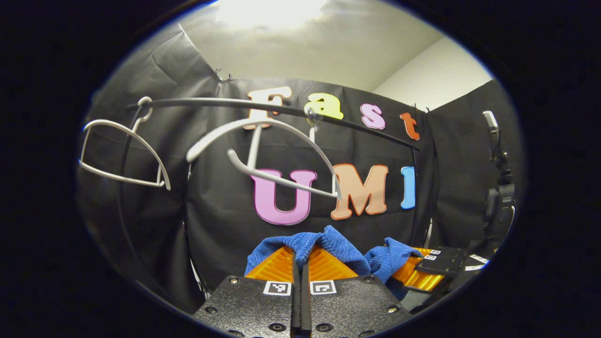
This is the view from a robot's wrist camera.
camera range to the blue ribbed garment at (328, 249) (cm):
13
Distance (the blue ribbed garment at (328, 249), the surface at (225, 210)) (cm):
59
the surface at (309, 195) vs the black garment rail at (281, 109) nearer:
black garment rail at (281, 109)
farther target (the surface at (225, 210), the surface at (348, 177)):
surface at (348, 177)
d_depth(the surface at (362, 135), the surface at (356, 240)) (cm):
15
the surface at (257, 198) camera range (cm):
62
